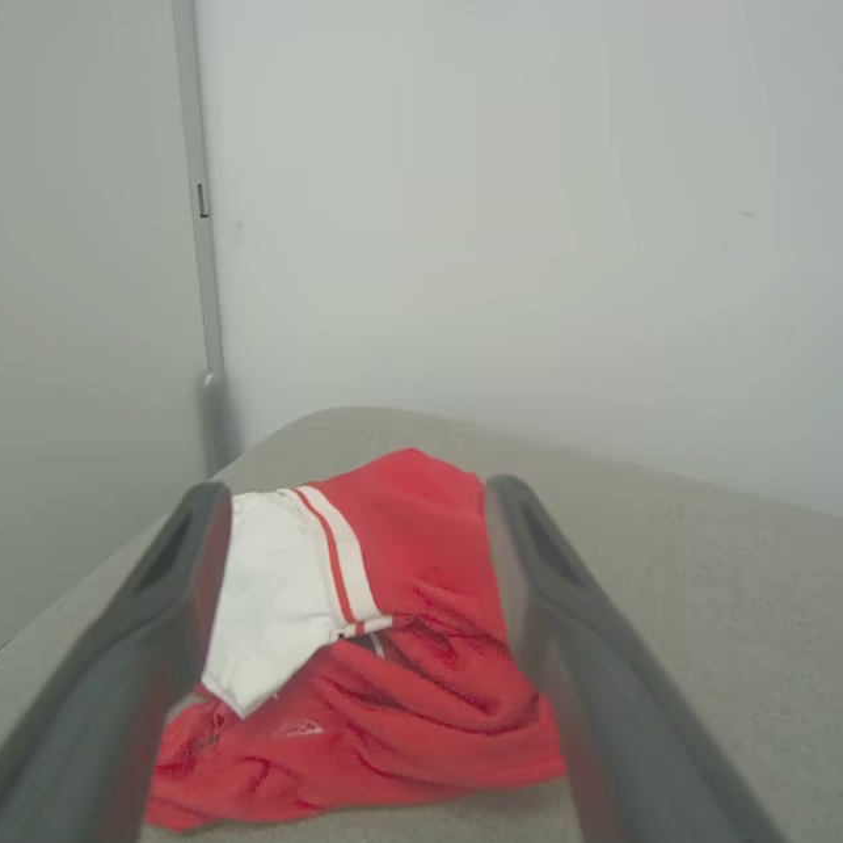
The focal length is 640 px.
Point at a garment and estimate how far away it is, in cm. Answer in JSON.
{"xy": [407, 719], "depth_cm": 23.3}
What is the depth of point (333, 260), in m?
0.715
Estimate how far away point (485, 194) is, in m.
0.611
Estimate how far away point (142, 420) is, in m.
0.751
